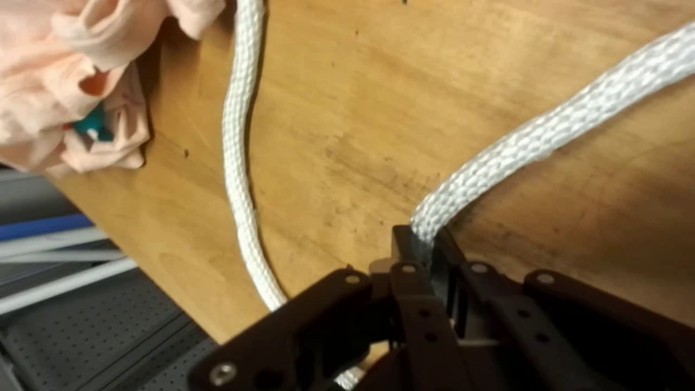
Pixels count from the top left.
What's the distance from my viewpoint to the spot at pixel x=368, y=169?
8.2 inches
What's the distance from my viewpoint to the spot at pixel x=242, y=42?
8.8 inches
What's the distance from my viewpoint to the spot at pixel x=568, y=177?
6.1 inches
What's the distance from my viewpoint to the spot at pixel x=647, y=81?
5.0 inches
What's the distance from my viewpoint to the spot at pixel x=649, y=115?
5.4 inches
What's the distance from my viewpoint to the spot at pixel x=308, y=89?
8.5 inches
